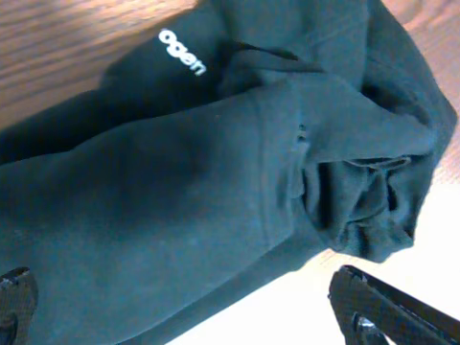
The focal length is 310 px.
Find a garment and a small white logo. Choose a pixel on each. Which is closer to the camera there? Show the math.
Garment: at (243, 156), depth: about 15.6 cm
Small white logo: at (177, 51), depth: about 18.1 cm
Compare the depths: 15.6 < 18.1
Answer: garment
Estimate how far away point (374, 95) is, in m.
0.23
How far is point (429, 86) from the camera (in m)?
0.23
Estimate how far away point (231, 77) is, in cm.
18.3
